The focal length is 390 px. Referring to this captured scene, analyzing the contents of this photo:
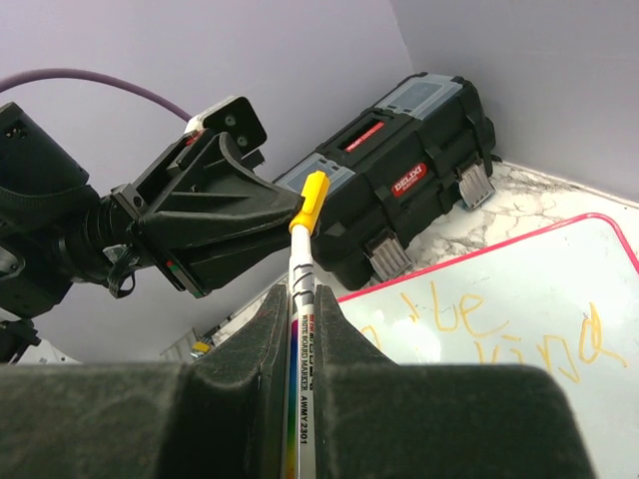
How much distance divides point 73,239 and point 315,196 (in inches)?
6.89

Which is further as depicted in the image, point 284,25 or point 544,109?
point 284,25

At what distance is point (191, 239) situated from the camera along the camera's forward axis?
20.1cm

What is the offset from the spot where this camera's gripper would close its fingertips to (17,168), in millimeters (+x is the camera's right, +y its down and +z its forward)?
(-167, -61, 71)

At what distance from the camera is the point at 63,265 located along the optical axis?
10.68 inches

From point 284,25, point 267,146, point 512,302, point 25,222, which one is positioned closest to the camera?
point 25,222

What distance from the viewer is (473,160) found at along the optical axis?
721mm

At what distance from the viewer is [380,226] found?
0.683m

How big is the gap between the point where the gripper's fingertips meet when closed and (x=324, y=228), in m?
0.496

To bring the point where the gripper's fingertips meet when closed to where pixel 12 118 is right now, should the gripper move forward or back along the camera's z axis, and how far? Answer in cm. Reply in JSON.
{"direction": "forward", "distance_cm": 6.0}

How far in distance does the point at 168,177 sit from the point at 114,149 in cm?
52.0

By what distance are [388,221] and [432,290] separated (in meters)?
0.230

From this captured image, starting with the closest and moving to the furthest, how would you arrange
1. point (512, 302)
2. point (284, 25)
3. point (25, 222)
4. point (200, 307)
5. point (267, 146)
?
point (25, 222) < point (512, 302) < point (284, 25) < point (267, 146) < point (200, 307)

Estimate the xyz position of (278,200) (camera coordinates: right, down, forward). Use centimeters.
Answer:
(-2.2, -2.0, 19.2)

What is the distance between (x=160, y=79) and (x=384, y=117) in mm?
402

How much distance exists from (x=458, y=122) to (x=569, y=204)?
23.8 cm

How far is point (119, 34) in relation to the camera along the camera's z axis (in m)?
0.607

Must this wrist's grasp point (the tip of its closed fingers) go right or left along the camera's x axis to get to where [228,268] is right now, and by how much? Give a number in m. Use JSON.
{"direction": "left", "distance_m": 0.045}

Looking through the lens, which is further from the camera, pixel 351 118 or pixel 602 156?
pixel 351 118

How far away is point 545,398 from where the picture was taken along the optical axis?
34 millimetres

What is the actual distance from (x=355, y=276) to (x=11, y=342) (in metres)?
0.508

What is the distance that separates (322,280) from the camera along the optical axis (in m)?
0.815

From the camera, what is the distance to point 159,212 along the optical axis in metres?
0.199

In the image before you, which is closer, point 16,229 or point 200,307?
point 16,229

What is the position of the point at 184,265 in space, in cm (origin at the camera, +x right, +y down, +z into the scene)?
(-7.6, 1.3, 21.5)

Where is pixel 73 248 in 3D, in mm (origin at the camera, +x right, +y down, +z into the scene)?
(-166, 5, 258)

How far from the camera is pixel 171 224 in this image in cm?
19.7
